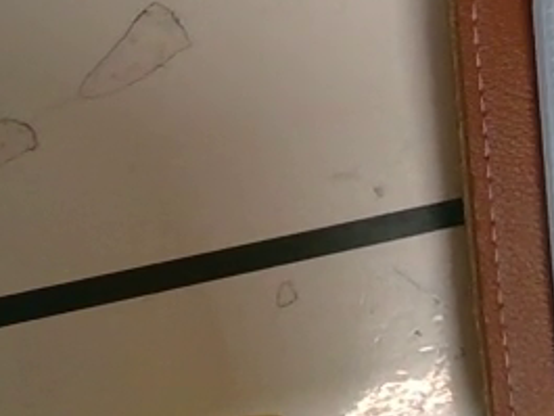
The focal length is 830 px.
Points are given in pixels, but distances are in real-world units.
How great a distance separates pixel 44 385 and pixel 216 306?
25mm

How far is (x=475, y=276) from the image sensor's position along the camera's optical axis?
11.3cm

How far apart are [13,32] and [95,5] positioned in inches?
0.41

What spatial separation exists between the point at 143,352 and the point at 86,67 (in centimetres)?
3.8

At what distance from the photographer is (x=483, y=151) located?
0.108 meters

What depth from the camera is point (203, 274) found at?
11.3 centimetres

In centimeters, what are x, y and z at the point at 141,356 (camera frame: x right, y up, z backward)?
(-1.8, -2.0, -11.3)

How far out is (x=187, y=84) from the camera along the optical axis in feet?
0.351

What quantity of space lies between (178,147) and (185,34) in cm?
1.5

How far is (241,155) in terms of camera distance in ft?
0.361

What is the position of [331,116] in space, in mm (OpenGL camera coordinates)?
(7, 12, -111)

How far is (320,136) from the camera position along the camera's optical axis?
0.365 ft

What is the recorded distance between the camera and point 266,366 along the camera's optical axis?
11.6cm

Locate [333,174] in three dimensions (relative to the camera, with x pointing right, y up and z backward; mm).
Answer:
(8, 5, -112)

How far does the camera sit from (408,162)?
0.114 metres

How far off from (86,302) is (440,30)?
6.0 cm

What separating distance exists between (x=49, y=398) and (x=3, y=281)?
0.67 inches

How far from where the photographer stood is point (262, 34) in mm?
107
